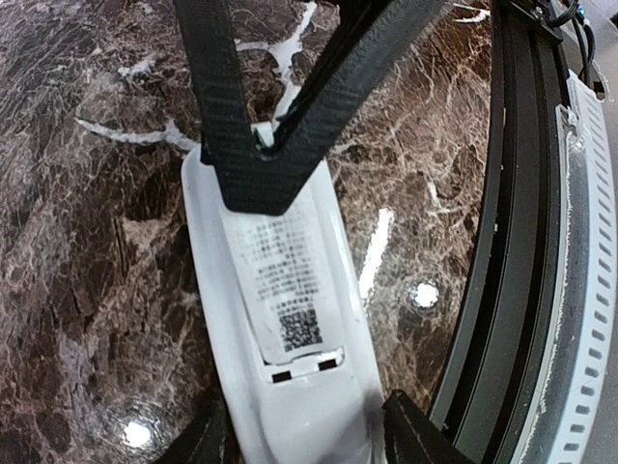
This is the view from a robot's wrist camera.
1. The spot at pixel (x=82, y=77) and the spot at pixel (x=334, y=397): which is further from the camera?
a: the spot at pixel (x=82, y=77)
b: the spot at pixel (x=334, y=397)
a: the spot at pixel (x=82, y=77)
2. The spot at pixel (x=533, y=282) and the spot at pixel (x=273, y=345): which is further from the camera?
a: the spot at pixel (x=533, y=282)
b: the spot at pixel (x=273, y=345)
a: the spot at pixel (x=533, y=282)
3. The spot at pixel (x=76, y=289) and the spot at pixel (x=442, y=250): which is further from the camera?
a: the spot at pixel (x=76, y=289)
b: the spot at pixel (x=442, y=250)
b: the spot at pixel (x=442, y=250)
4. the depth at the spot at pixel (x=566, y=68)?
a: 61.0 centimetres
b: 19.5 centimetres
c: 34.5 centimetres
b: 19.5 centimetres
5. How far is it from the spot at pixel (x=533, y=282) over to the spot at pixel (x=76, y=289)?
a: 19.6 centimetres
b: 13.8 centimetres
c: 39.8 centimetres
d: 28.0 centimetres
a: 19.6 centimetres
